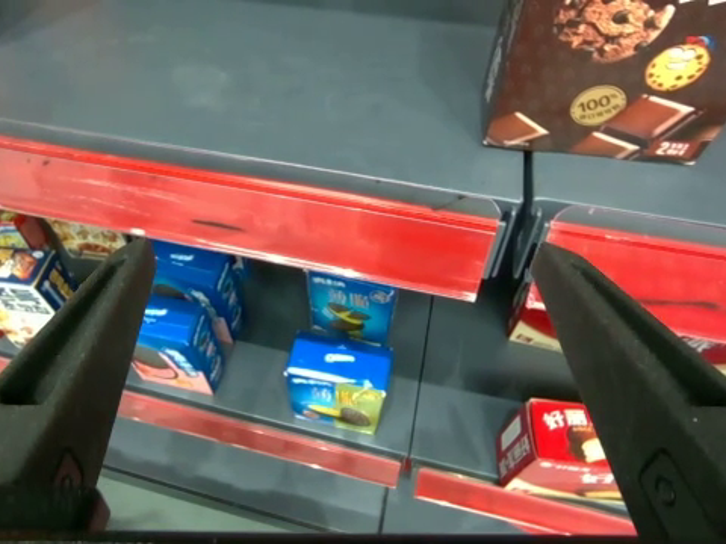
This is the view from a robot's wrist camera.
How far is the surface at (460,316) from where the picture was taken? 65.0 cm or so.
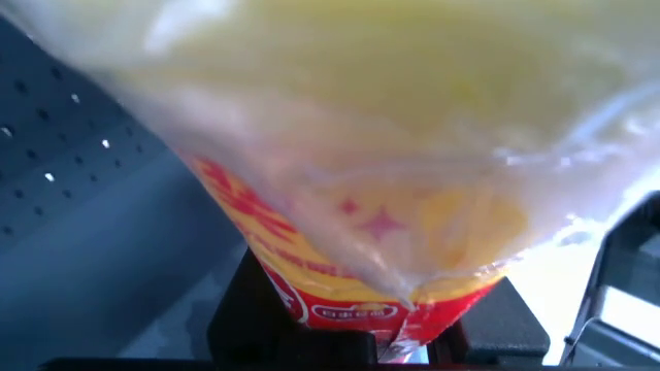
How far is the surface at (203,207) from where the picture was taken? 31.9 cm or so.
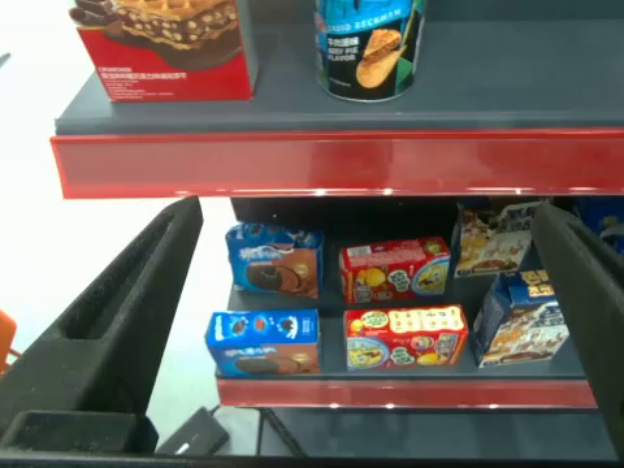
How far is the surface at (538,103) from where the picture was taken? 26.0 cm or so.
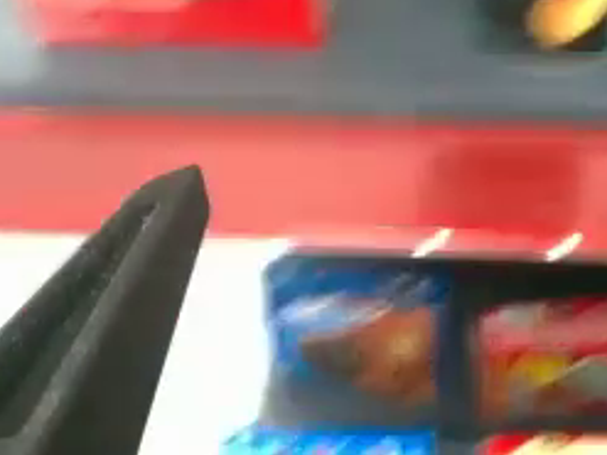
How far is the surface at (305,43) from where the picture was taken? 26.7 cm or so.
